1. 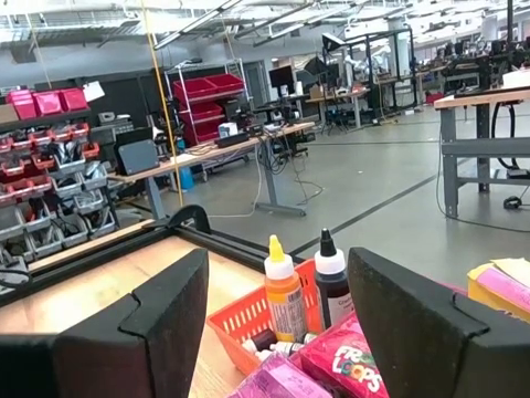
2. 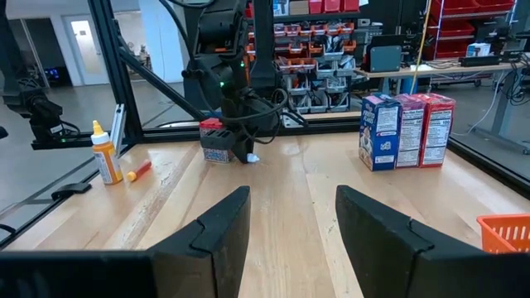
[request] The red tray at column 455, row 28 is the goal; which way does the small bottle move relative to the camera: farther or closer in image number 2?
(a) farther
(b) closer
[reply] (a)
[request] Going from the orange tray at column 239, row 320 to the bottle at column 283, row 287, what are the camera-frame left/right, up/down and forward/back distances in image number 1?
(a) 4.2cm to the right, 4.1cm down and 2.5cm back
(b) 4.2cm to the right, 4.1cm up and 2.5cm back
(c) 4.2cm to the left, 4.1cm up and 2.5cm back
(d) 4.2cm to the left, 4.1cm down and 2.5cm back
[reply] (b)
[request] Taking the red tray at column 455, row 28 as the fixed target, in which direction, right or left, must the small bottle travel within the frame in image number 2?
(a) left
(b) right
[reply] (b)
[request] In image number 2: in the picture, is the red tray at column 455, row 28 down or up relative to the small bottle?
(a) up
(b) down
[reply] (a)
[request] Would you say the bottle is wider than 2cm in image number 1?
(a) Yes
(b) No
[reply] (a)
